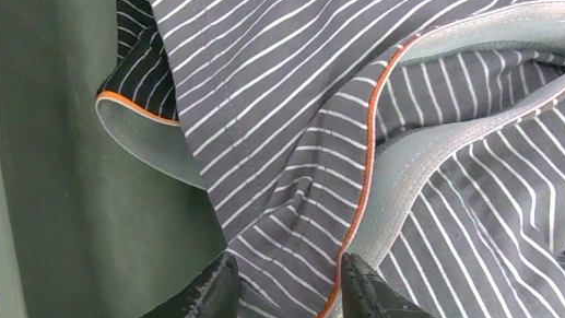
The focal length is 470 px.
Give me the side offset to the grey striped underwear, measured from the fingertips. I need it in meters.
right 0.032

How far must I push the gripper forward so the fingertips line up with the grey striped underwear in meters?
0.043

